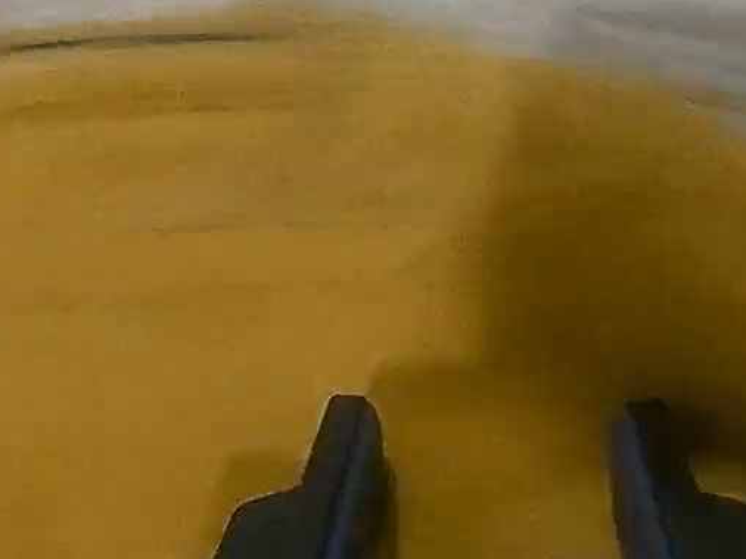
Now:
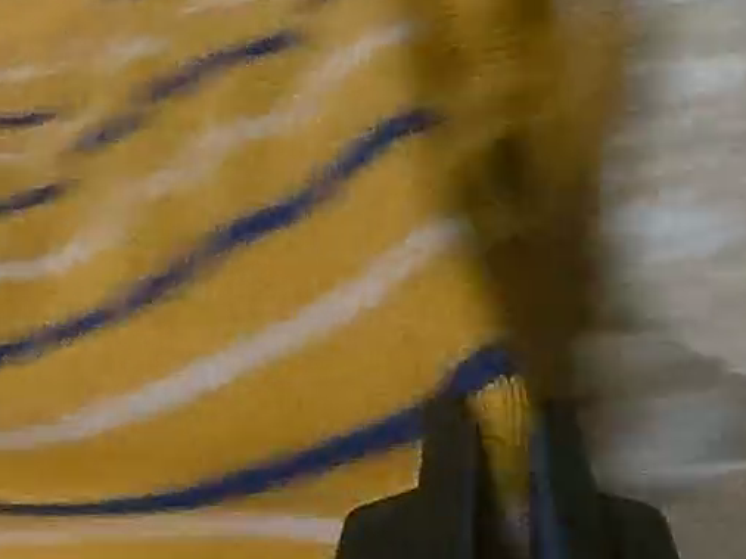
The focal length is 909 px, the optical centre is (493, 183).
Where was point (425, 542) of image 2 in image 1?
on the gripper
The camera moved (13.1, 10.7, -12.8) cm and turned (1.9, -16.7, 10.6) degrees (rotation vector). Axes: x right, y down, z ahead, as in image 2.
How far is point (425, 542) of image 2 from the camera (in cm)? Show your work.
Same point in image 1: it moves with the camera, so can't triangulate
Depth ≈ 9.4 cm
